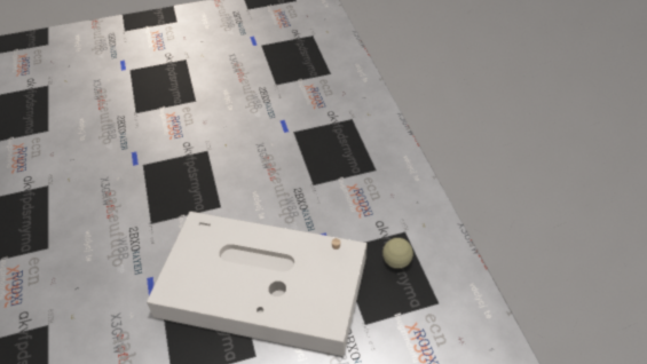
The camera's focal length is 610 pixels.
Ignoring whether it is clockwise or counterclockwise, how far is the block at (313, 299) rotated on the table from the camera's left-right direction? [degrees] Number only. 13
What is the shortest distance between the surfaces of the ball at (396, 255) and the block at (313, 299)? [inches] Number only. 0.7
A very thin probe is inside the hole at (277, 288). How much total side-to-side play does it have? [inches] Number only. 0.7
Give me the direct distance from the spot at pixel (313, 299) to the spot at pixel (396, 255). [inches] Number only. 4.0
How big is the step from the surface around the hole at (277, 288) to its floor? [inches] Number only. 0.7
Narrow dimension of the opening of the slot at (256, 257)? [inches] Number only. 0.9
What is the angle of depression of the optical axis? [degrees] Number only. 50
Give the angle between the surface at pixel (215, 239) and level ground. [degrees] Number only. 0
